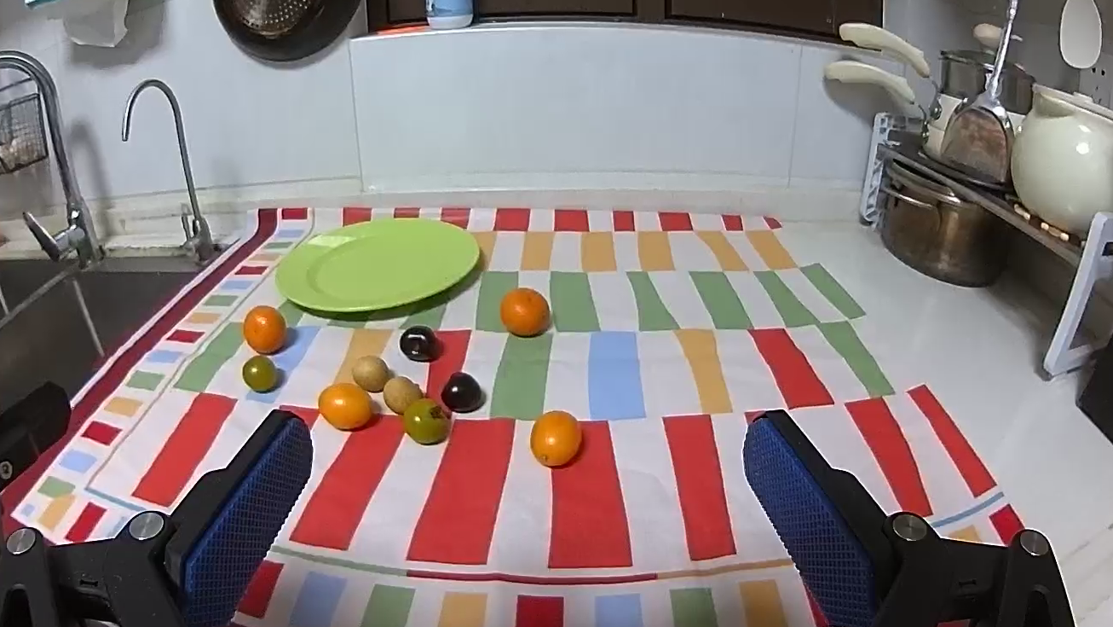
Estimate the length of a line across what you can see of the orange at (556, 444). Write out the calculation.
Real size ≈ 3.4 cm
Edges: (556, 410), (556, 467)
Apparent size = 467 - 410 = 57 px
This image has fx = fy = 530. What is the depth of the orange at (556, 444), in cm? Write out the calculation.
Distance = focal length · real size / apparent size = 530 · 3.4 / 57 = 31.6 cm
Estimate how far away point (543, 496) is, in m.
0.282
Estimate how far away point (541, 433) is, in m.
0.302
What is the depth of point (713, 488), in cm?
27.7
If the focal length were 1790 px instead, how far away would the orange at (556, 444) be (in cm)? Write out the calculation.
Distance = focal length · real size / apparent size = 1790 · 3.4 / 57 = 106.8 cm
